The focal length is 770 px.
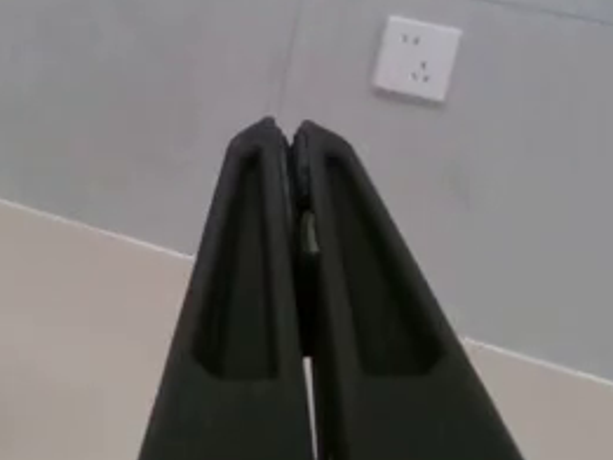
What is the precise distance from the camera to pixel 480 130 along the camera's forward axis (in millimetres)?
920

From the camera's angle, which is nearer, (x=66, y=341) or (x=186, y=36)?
(x=66, y=341)

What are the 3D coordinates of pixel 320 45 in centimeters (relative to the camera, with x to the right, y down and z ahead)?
(1.5, -22.6, 92.8)

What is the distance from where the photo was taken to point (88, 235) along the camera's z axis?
37.82 inches

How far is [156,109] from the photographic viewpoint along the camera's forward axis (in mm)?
996

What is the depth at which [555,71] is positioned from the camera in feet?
2.899

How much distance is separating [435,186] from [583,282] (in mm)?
207

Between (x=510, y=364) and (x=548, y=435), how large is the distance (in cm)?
13.1

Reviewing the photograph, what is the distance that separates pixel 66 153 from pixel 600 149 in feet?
2.252

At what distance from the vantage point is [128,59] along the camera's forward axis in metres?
0.983

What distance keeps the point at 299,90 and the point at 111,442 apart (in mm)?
515

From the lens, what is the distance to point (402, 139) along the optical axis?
0.941 m

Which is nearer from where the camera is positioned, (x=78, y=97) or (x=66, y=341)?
(x=66, y=341)

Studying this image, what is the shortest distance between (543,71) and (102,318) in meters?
0.562

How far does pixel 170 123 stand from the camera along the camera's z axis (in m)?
0.997

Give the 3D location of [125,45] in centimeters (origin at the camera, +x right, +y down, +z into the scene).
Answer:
(-24.1, -24.3, 97.8)

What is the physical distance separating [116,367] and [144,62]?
45.7 centimetres

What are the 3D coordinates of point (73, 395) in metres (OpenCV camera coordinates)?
(-0.195, 0.138, 0.630)

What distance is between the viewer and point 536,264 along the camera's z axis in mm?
952

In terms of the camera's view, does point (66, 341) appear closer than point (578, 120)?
Yes

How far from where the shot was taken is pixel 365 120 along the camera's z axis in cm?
94.4
